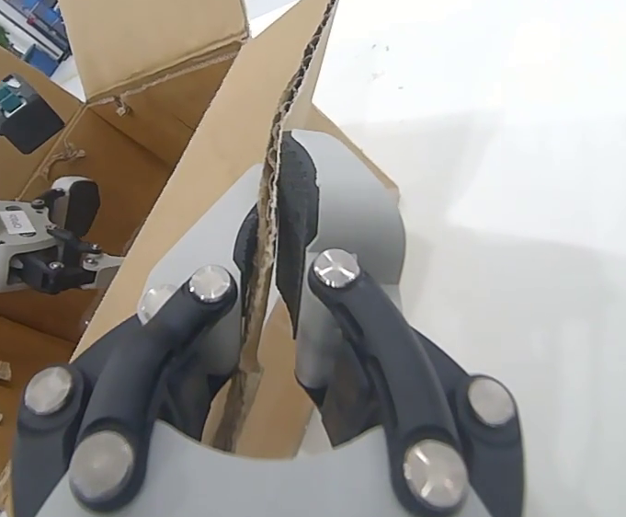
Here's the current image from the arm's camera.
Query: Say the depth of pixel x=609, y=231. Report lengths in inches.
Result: 9.1 inches
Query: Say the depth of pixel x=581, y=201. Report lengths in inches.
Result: 9.6 inches
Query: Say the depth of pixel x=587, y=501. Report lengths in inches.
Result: 7.9 inches
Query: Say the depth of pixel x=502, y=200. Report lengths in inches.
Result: 10.8 inches
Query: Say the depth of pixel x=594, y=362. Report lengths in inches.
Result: 8.5 inches
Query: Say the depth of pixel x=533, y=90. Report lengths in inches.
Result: 11.4 inches
